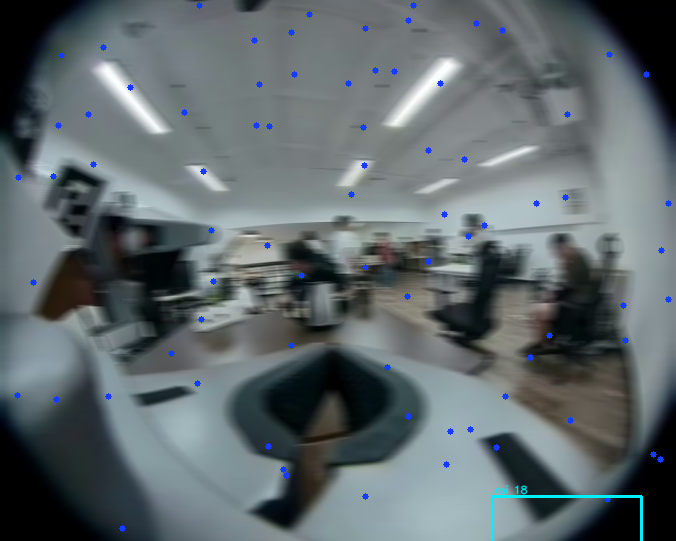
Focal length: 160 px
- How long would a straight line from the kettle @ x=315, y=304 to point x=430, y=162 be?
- Straight line: 4.8m.
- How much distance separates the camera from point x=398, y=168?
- 3.9m from the camera.
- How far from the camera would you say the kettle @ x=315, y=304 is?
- Approximately 0.7m.
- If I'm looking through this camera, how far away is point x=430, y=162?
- 3.4m from the camera.
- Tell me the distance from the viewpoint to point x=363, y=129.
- 2.6m or so.
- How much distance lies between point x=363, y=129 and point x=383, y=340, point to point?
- Straight line: 3.7m.
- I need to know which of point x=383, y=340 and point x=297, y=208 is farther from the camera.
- Point x=297, y=208 is deeper.
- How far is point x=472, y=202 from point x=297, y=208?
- About 5.3m, straight-line.
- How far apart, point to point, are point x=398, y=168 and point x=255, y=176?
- Roughly 4.1m.
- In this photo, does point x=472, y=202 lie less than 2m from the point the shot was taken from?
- No
